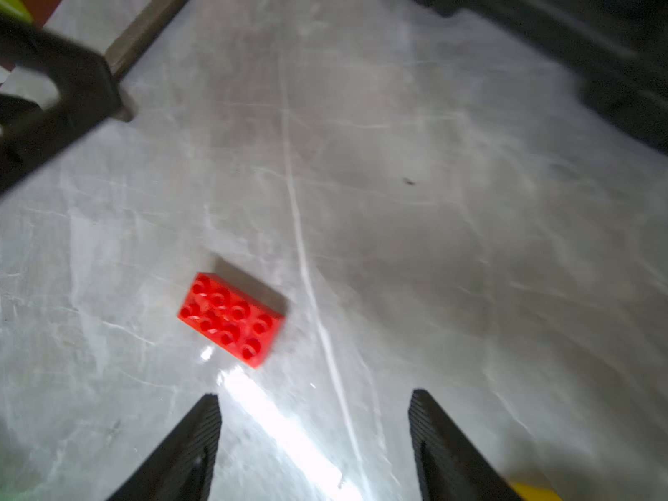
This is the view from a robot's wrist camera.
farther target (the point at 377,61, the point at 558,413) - The point at 377,61
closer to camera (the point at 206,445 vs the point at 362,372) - The point at 206,445
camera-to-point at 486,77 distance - 197 mm
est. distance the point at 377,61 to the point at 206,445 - 229 mm
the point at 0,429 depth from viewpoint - 197 mm
